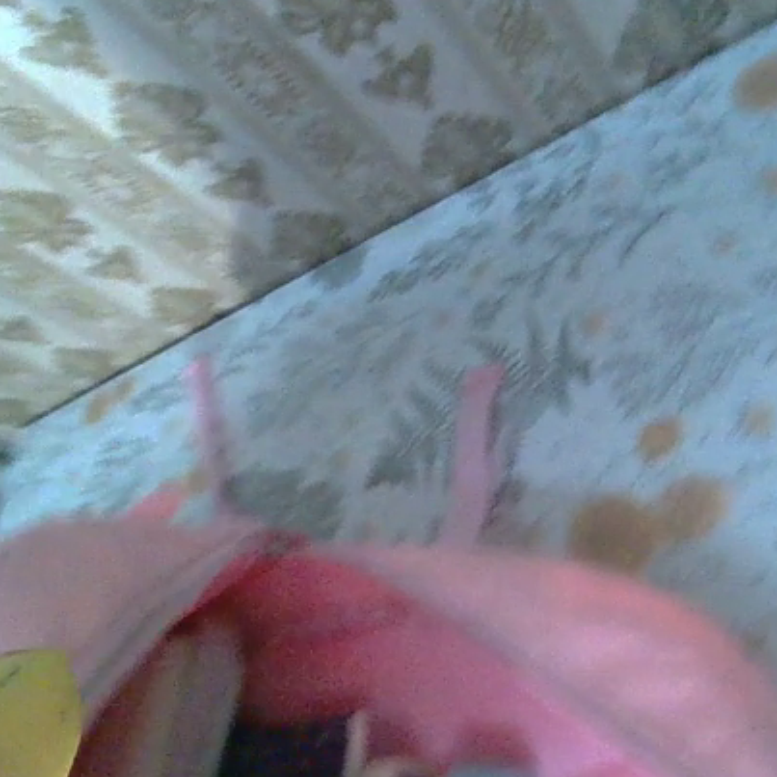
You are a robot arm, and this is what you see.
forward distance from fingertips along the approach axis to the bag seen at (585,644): 13.5 cm
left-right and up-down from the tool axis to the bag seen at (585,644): right 5.7 cm, then down 12.2 cm
